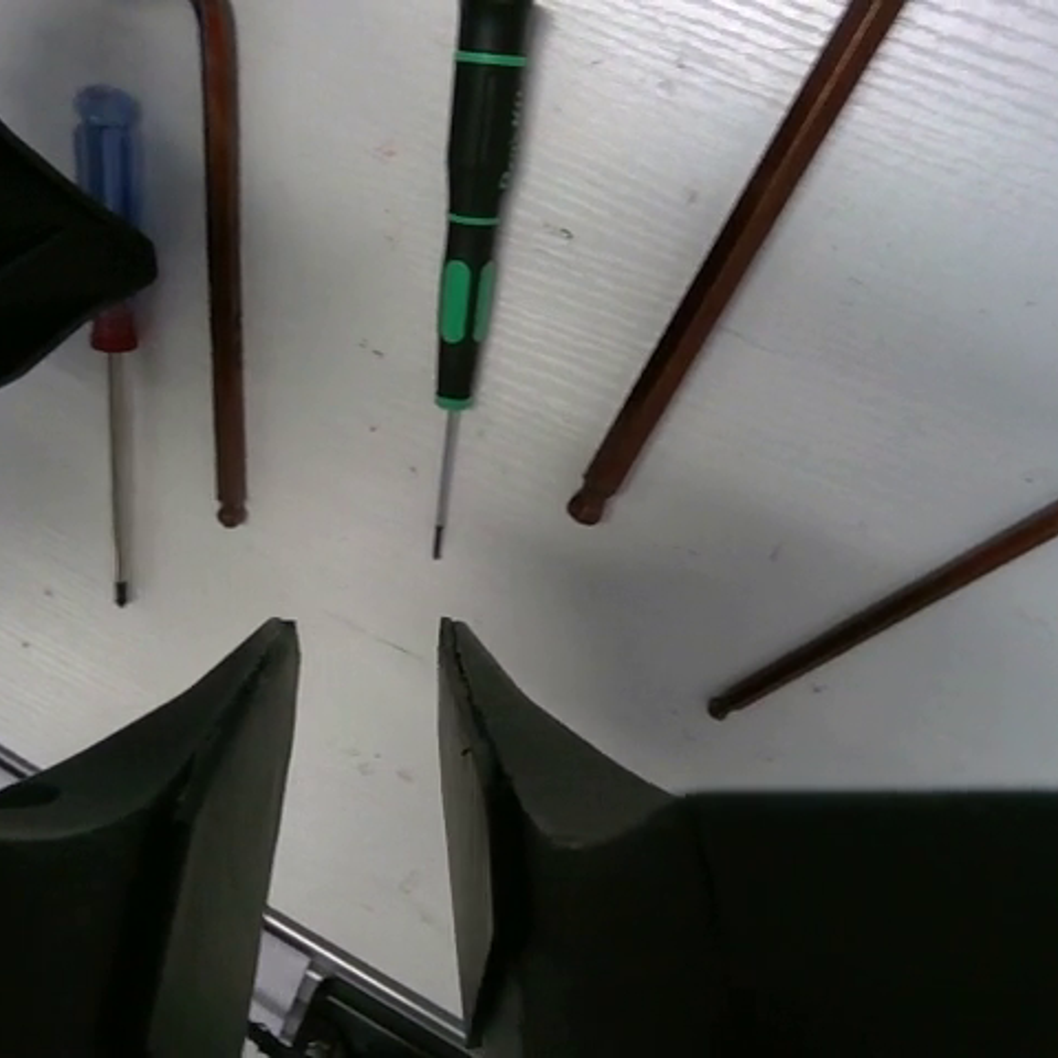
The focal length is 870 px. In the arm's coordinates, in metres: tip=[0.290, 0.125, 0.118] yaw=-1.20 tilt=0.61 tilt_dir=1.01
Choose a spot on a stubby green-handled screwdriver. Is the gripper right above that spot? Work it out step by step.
Stubby green-handled screwdriver: pixel (470, 148)
Going straight down, the gripper lands at: (531, 458)
Error right in the image: about -0.015 m
Error up in the image: about 0.079 m
Image right, in the arm's axes = (cos(yaw), sin(yaw)) = (cos(-1.20), sin(-1.20)) = (0.362, -0.932)
Image up, in the arm's axes = (-sin(yaw), cos(yaw)) = (0.932, 0.362)
Move = error right * image right + error up * image up = -0.015 * (0.362, -0.932) + 0.079 * (0.932, 0.362) = (0.068, 0.043) m
Goal = tip + move = (0.290, 0.125) + (0.068, 0.043) = (0.358, 0.168) m
Distance to move = sqrt(0.068^2 + 0.043^2) = 0.080 m
Lined up (within 0.02 m)? 0.080 >= 0.02, so no
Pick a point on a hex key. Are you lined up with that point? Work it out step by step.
Hex key: pixel (695, 314)
Going straight down, the gripper lands at: (531, 458)
Error right in the image: about 0.040 m
Error up in the image: about 0.044 m
Image right, in the arm's axes = (cos(yaw), sin(yaw)) = (cos(-1.20), sin(-1.20)) = (0.362, -0.932)
Image up, in the arm's axes = (-sin(yaw), cos(yaw)) = (0.932, 0.362)
Move = error right * image right + error up * image up = 0.040 * (0.362, -0.932) + 0.044 * (0.932, 0.362) = (0.055, -0.021) m
Goal = tip + move = (0.290, 0.125) + (0.055, -0.021) = (0.345, 0.104) m
Distance to move = sqrt(0.055^2 + (-0.021)^2) = 0.059 m
Lined up (within 0.02 m)? 0.059 >= 0.02, so no
